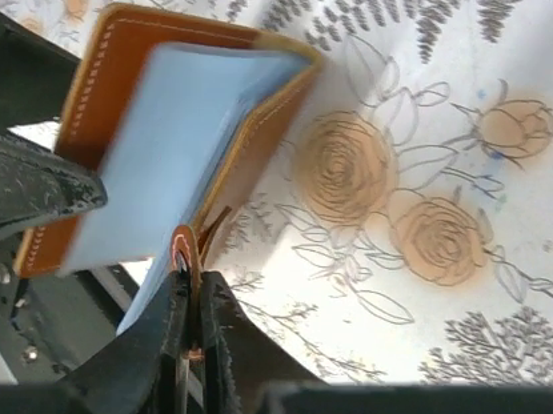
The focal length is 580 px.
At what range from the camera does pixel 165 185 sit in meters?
0.178

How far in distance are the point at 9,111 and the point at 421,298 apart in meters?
0.162

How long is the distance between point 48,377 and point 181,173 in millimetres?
233

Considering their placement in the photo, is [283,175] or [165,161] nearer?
[165,161]

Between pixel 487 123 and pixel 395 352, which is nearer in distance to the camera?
pixel 487 123

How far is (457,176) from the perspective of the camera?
178 millimetres

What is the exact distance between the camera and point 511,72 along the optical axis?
0.544 feet

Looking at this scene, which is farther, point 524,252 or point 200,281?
point 524,252

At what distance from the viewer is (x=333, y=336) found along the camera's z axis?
213 millimetres

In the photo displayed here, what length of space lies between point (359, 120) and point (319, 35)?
1.29 inches

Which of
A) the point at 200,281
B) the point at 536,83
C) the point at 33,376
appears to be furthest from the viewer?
the point at 33,376

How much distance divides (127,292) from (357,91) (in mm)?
164

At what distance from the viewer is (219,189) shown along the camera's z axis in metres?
0.173

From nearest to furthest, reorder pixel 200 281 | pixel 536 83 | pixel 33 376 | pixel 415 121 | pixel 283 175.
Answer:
pixel 200 281
pixel 536 83
pixel 415 121
pixel 283 175
pixel 33 376

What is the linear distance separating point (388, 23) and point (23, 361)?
1.017 ft

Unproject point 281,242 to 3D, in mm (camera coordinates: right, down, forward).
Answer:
(1, 14, 222)

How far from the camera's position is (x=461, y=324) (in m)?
0.184

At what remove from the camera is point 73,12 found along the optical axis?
0.286 metres

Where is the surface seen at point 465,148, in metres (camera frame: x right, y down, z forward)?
(0.054, -0.017, 0.176)

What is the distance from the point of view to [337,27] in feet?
0.642

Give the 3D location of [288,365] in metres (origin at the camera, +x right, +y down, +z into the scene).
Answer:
(0.002, 0.024, 0.087)

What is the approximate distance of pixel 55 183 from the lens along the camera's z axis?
0.519ft

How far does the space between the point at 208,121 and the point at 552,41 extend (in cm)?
9.3
